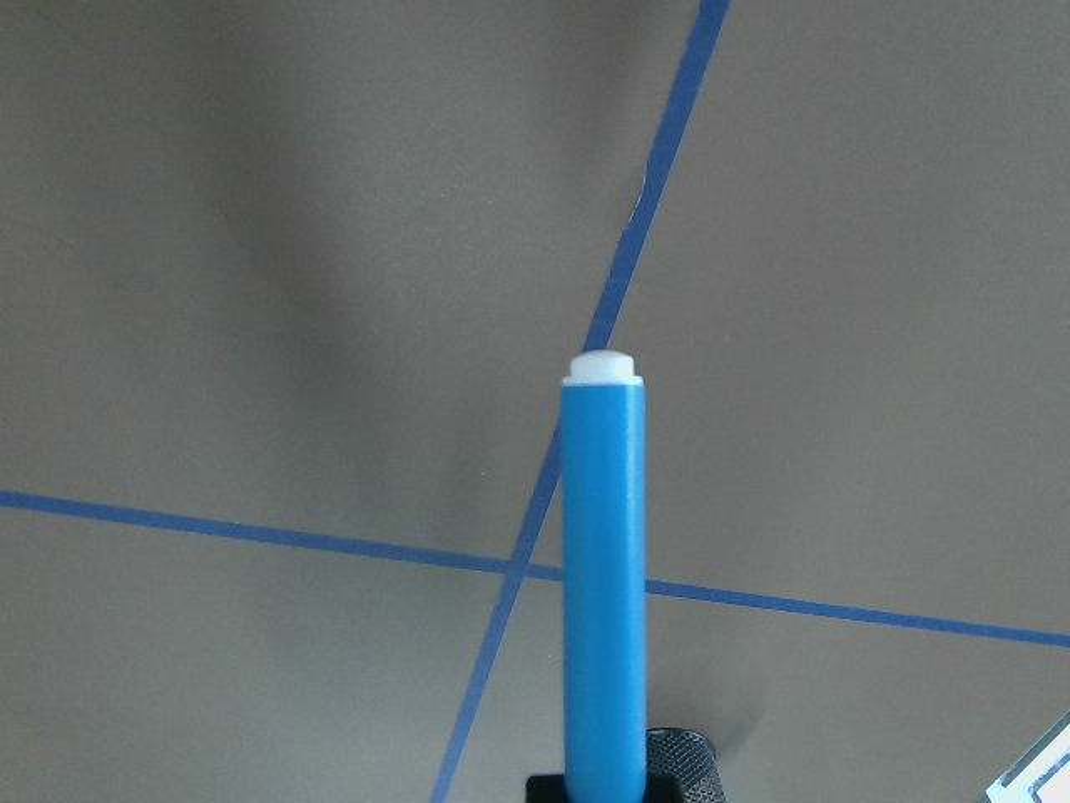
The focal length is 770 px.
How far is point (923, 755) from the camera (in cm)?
53.5
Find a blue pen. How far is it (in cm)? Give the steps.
Location: (604, 397)
Edges: (564, 577), (644, 577)
Apparent size = 644 - 564 = 80 px
Real size ~ 1.4 cm
Depth = focal length * real size / apparent size = 770 * 1.4 / 80 = 13.5 cm
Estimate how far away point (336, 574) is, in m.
0.40
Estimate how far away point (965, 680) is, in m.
0.49
